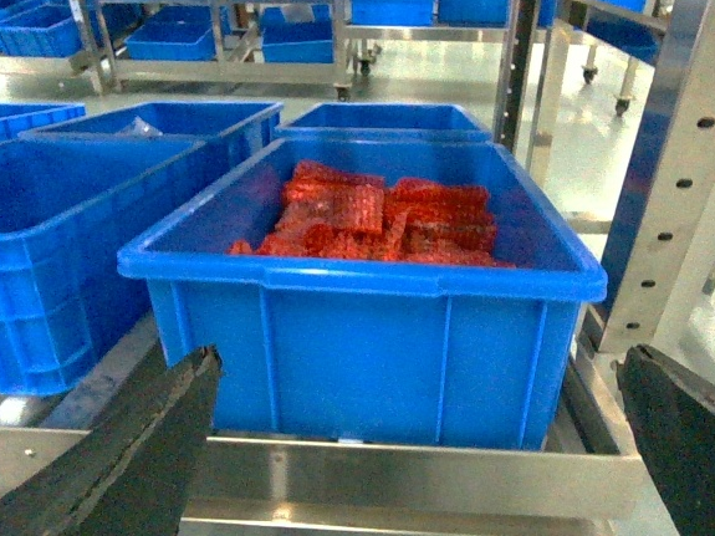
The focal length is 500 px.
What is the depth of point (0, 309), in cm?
41.9
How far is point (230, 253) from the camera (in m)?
0.521
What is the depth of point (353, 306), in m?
0.358
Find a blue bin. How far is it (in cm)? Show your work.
Pixel: (422, 355)
Endpoints: (148, 281), (596, 299)
Size in pixels = sqrt((596 - 148)**2 + (299 - 281)**2) = 448 px
Actual size ~ 31.6 cm
Depth = focal length * actual size / size in pixels = 500 * 31.6 / 448 = 35.3 cm
